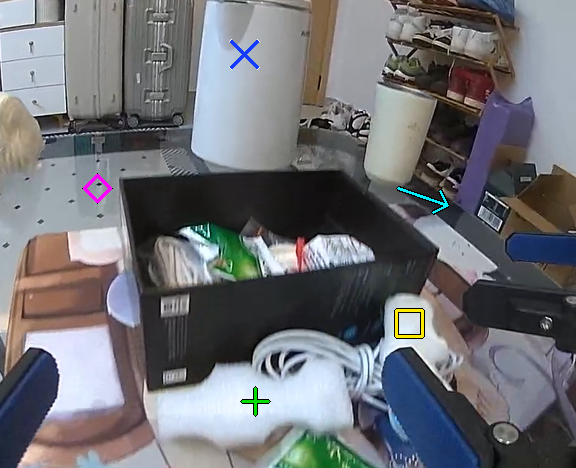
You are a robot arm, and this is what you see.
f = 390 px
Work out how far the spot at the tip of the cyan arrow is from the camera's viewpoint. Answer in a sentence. The depth is 498 mm.
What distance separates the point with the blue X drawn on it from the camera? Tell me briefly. Around 409 mm.
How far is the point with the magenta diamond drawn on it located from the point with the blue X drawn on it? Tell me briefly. About 225 mm, straight-line.
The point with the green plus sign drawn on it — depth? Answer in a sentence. I'd estimate 166 mm.
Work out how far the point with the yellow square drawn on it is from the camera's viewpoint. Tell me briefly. About 205 mm from the camera.
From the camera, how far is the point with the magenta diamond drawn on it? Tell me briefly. Maybe 376 mm.
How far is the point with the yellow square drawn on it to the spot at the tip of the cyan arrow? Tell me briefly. Just about 341 mm.
